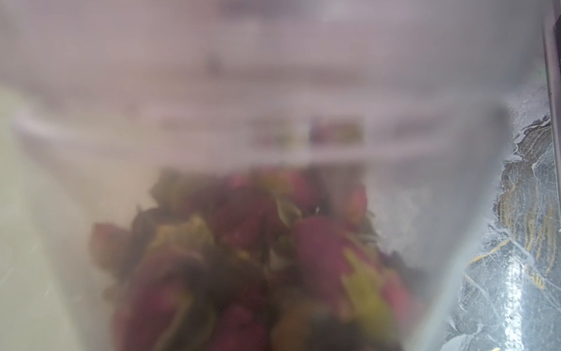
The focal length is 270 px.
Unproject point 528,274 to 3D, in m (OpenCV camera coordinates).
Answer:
(0.206, 0.077, 0.232)

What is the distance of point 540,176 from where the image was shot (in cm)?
27.3

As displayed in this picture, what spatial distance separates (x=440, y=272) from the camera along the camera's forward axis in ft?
0.856

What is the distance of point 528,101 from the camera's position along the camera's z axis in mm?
320

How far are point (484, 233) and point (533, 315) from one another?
0.216ft

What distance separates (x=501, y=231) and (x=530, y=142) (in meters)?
0.106

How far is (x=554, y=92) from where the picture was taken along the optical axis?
31.8cm

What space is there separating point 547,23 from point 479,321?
38.6cm

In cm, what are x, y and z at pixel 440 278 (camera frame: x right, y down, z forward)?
(15.0, 9.2, 25.8)

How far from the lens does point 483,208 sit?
275mm

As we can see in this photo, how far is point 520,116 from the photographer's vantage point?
1.026 feet

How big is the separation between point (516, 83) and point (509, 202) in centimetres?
15.7

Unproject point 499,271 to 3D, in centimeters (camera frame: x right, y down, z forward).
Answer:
(18.7, 7.8, 23.7)

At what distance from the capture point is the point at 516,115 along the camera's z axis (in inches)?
12.42

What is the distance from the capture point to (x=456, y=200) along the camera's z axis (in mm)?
286

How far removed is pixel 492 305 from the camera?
0.226 metres

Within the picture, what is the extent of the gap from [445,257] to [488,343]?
7.1 centimetres
